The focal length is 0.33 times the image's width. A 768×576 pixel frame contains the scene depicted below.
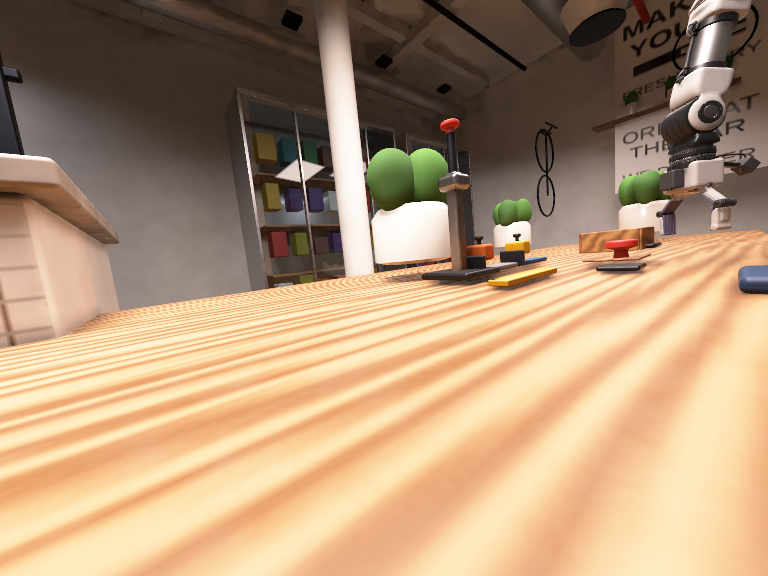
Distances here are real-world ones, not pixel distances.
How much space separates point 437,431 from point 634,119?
493.9 cm

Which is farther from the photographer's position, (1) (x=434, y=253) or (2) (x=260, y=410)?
(1) (x=434, y=253)

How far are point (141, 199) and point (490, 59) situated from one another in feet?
17.742

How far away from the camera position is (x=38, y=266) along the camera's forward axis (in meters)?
0.457

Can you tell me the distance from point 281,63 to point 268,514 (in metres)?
5.476

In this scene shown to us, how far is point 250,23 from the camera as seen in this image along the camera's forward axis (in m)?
2.987

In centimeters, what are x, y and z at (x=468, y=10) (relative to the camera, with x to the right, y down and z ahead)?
(106.3, -349.2, 354.5)

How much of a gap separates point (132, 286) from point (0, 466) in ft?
13.742

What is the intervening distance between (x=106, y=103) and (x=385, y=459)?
4.783 metres

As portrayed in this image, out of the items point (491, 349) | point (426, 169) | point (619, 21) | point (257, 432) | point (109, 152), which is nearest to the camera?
point (257, 432)

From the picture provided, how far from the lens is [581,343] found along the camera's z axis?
21.8cm

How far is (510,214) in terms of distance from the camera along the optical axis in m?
1.689

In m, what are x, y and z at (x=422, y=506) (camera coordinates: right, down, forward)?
(0.013, 0.072, 0.093)

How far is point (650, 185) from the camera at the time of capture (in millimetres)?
1741

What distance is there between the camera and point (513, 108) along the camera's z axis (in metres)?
5.021

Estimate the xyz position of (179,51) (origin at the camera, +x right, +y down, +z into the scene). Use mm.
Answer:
(-2545, -2943, 3506)

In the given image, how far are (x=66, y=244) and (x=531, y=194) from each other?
572.0cm

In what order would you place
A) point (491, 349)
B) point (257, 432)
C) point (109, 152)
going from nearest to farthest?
point (257, 432)
point (491, 349)
point (109, 152)

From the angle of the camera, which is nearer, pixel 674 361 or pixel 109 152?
pixel 674 361

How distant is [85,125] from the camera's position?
9.909 feet

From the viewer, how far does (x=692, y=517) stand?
0.264ft

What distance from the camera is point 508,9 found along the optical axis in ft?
11.781

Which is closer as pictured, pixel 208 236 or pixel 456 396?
pixel 456 396
